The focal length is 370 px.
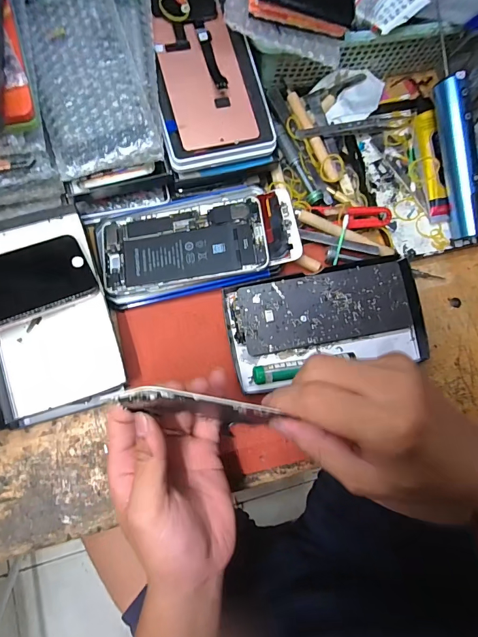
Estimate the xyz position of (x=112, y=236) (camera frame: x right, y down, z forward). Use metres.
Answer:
(-0.124, -0.080, 0.365)

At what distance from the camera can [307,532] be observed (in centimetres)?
49.5

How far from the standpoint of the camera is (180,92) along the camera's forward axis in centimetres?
35.0

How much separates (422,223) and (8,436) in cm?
45.9

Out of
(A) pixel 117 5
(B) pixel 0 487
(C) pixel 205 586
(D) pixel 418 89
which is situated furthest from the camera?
(D) pixel 418 89

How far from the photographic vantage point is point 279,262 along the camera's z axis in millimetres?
352

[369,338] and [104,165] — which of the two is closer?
[104,165]

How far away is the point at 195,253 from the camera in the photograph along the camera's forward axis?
13.85 inches

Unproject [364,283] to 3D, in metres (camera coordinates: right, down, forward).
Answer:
(0.120, -0.033, 0.359)

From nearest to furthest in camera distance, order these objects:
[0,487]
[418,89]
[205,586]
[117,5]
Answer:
[205,586] < [0,487] < [117,5] < [418,89]

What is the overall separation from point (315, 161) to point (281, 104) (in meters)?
0.068

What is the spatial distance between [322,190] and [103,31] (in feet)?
0.782

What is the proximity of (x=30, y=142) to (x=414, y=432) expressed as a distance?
0.342 m

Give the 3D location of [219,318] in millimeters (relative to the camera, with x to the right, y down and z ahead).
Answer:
(-19, 1, 355)

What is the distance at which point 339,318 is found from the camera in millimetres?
351

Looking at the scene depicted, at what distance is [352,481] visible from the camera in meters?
0.218

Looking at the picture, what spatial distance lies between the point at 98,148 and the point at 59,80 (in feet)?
0.233

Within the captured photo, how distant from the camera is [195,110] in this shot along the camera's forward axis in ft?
1.142

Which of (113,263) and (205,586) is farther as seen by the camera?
(113,263)

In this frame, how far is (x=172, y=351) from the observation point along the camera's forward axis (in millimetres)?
350

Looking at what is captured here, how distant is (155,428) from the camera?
236 millimetres

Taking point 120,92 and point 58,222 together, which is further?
point 58,222

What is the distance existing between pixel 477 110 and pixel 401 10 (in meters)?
0.120
